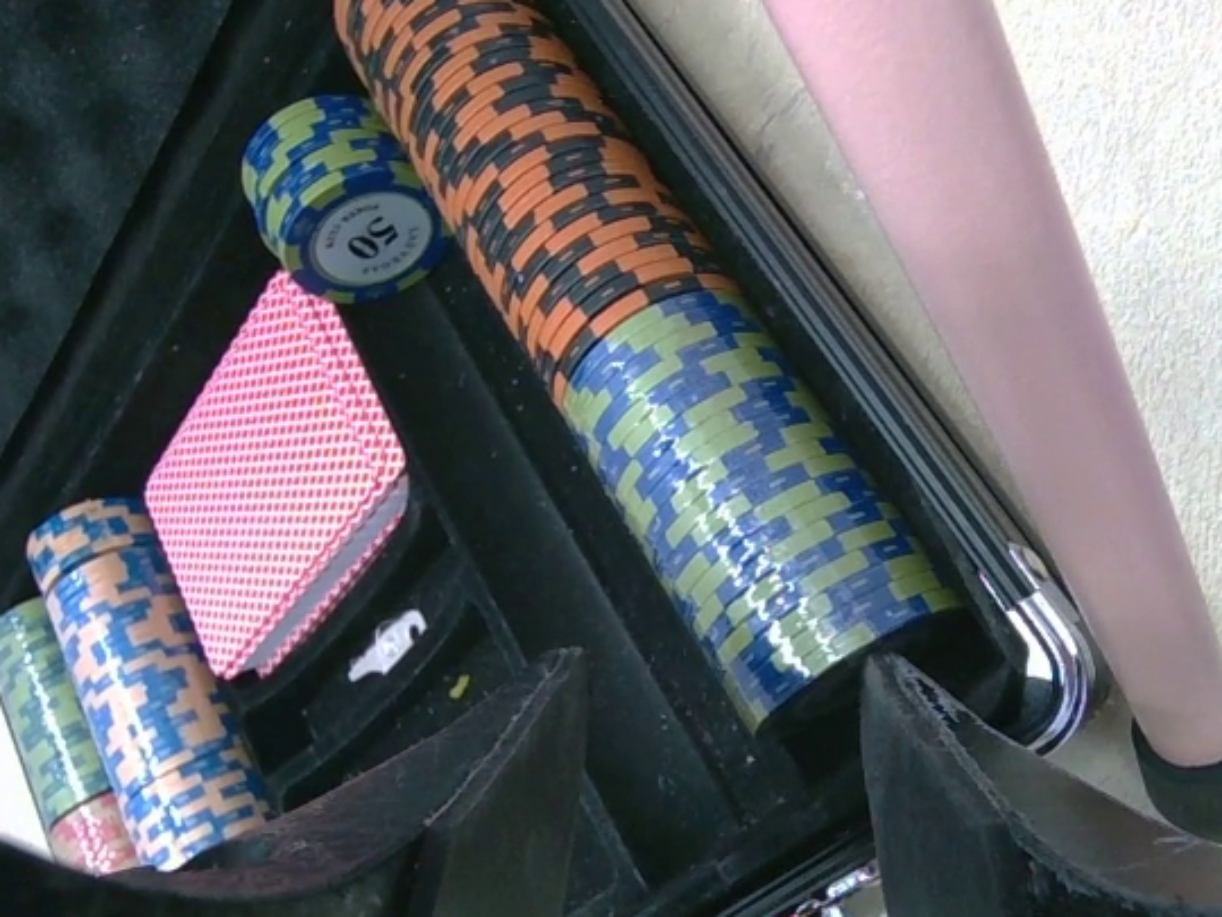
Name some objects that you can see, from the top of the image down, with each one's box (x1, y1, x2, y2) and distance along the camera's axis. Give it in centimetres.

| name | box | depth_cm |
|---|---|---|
| green blue poker chip | [242, 95, 450, 303] | 20.9 |
| red playing card deck | [145, 274, 407, 677] | 24.5 |

